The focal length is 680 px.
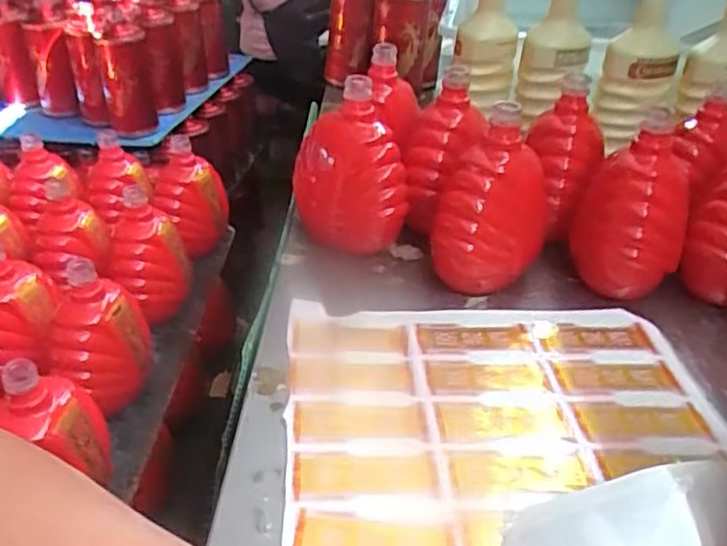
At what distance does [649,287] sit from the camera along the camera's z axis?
0.66m

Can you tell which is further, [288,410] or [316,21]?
[316,21]

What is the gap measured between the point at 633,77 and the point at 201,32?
850mm

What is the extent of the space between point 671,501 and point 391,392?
21.3 centimetres

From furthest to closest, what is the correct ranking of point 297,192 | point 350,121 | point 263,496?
point 297,192, point 350,121, point 263,496

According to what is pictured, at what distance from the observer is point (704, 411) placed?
53.5 centimetres

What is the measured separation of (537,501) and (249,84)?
1.39 meters

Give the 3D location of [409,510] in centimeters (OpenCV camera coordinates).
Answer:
(2.9, 15.3, 44.4)

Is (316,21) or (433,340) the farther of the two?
(316,21)

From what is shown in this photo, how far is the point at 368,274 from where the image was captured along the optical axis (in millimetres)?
699

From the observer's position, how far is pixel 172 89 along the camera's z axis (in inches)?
49.76

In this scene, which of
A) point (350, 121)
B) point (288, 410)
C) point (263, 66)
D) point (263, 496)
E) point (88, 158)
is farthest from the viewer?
point (263, 66)

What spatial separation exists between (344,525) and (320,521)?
0.050 feet

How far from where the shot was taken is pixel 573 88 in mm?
685

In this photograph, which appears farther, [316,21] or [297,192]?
[316,21]

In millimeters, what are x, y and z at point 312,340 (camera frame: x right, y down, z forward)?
(-45, 59, 594)

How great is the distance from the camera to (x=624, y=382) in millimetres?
559

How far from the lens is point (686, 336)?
2.030ft

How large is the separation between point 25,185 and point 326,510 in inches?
29.01

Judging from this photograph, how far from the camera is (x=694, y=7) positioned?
3.020 feet

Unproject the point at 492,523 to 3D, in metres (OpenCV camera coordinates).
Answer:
(0.081, 0.157, 0.436)

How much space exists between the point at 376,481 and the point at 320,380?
10.9 centimetres

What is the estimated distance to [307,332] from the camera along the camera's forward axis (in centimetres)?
60.2
